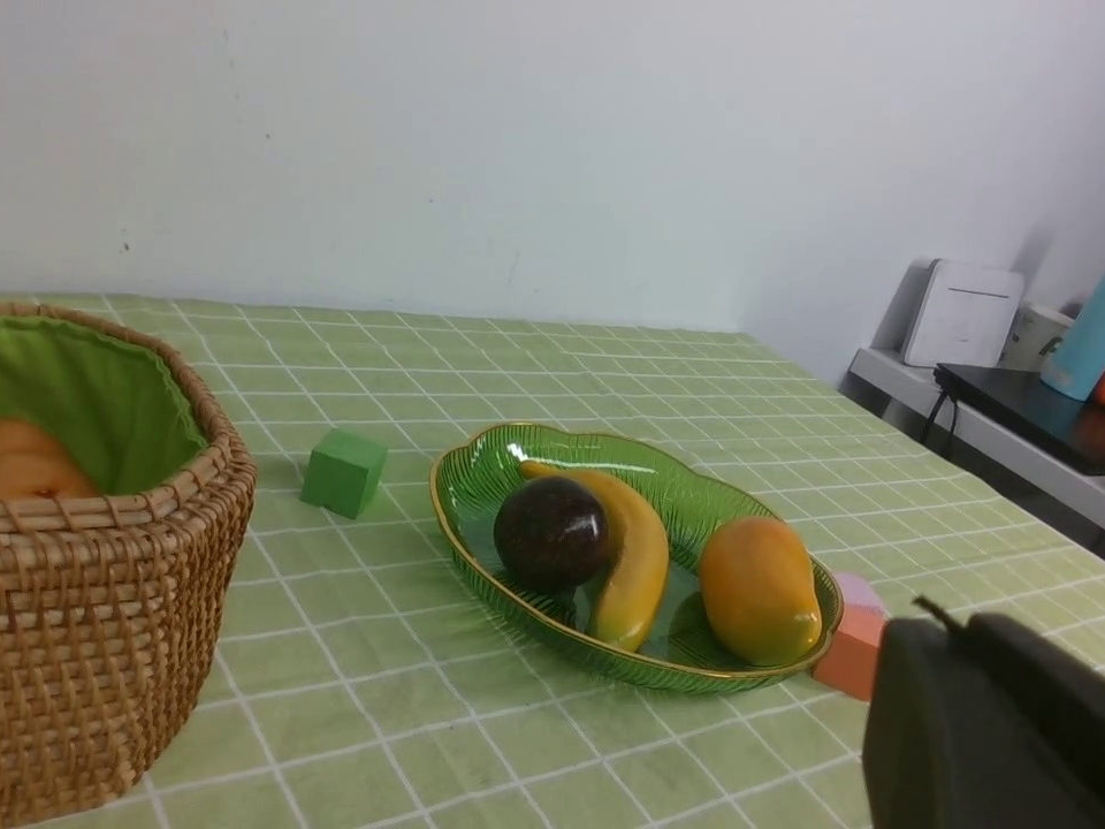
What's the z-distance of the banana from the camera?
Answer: Depth: 21.1 inches.
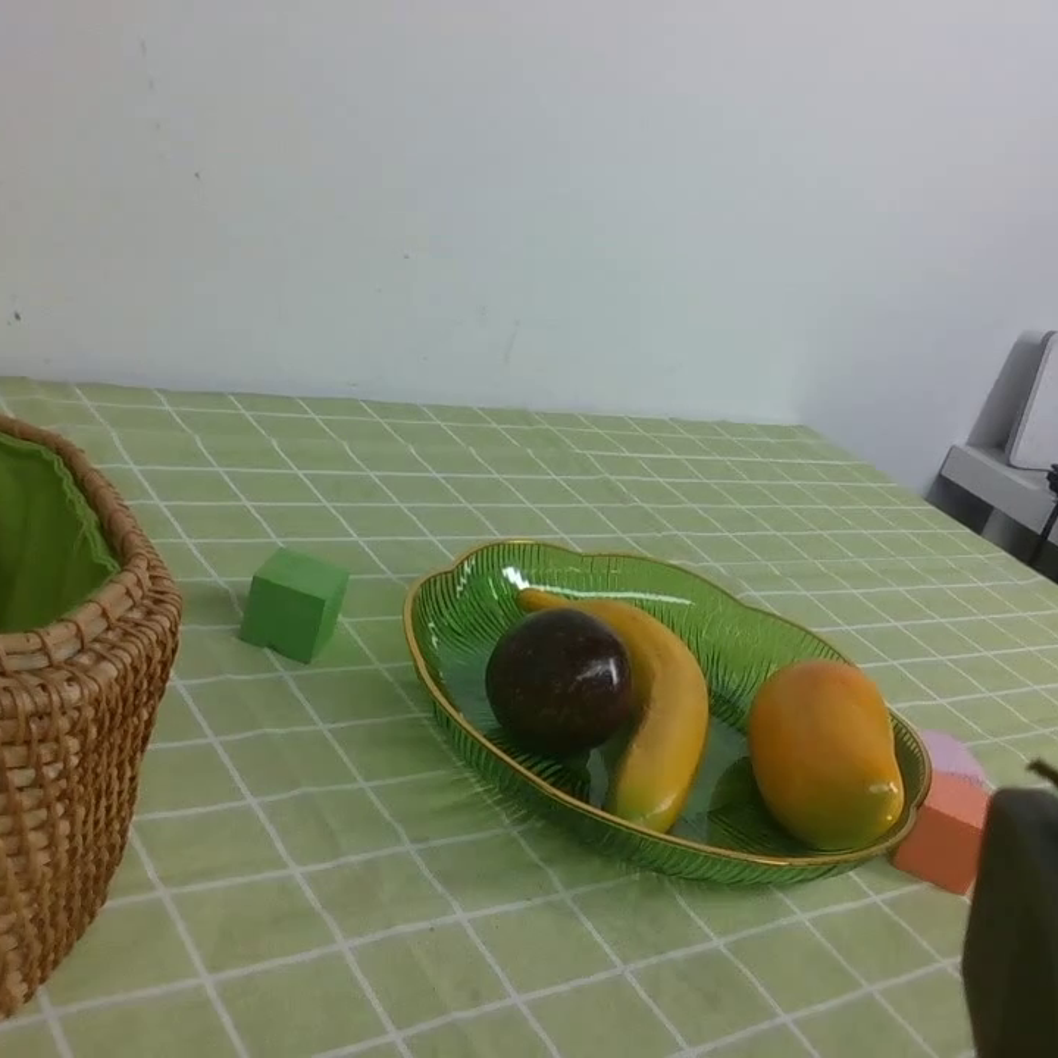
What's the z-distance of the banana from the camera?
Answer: Depth: 20.8 inches.
